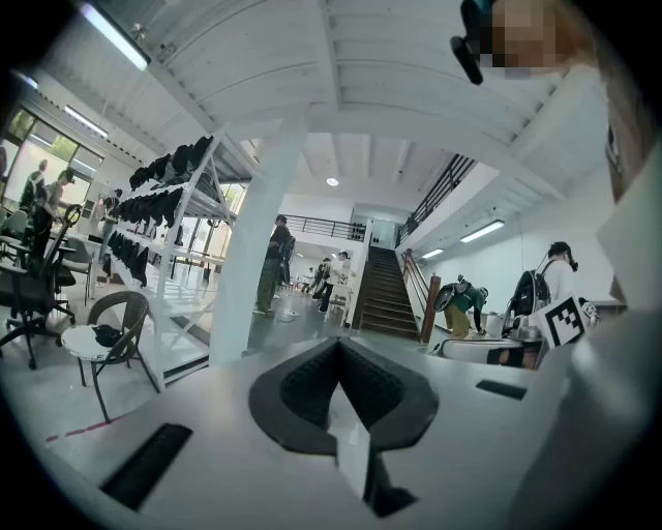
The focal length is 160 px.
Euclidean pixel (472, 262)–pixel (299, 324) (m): 3.98
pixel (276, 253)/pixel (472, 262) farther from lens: pixel (472, 262)
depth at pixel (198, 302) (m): 1.08
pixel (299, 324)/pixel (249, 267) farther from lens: pixel (299, 324)
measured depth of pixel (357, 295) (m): 2.76
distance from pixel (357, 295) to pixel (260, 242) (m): 2.02
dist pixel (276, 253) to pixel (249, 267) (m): 1.31
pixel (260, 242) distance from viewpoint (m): 1.19
